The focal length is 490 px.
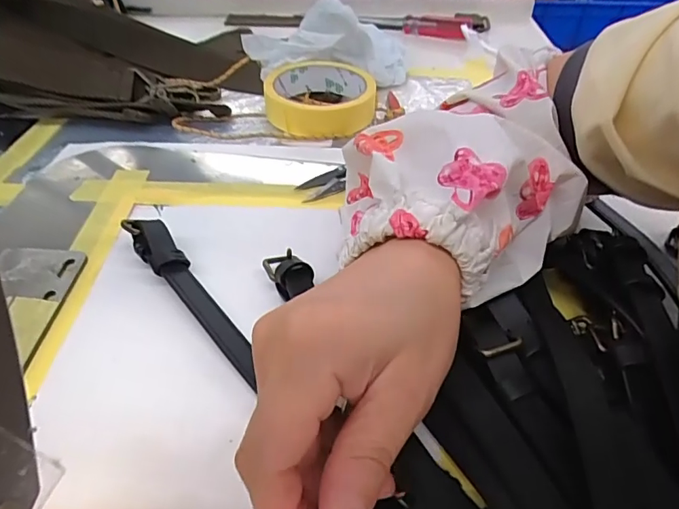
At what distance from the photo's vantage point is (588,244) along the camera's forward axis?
0.925ft

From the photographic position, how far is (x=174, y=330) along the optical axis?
24.8 cm

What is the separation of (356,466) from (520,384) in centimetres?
9.3

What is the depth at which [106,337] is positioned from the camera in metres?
0.253

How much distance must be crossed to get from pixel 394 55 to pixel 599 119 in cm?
29.5

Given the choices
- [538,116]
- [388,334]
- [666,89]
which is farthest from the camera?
[538,116]

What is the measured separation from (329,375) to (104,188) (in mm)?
263

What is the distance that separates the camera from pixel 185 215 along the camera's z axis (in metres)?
0.321

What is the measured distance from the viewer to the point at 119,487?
197 mm

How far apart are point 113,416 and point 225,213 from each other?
0.146 m

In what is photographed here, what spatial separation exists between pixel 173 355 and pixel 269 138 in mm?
206

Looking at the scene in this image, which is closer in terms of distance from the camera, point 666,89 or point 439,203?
point 439,203

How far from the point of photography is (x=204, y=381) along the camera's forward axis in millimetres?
231

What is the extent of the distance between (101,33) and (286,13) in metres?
0.259

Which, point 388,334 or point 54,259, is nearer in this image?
point 388,334

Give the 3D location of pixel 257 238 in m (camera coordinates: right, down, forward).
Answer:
(-0.052, -0.010, 0.309)

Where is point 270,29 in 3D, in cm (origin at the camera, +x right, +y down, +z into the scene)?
(-8.5, -27.7, 60.6)

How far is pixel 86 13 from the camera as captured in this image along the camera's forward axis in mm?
445

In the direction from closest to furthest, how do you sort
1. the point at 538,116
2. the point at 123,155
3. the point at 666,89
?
the point at 666,89 < the point at 538,116 < the point at 123,155

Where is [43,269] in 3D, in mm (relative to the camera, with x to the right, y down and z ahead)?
(-166, 9, 276)

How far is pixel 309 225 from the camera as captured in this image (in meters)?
0.323

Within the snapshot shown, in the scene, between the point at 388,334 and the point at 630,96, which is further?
the point at 630,96

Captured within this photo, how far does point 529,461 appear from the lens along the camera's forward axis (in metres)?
0.187
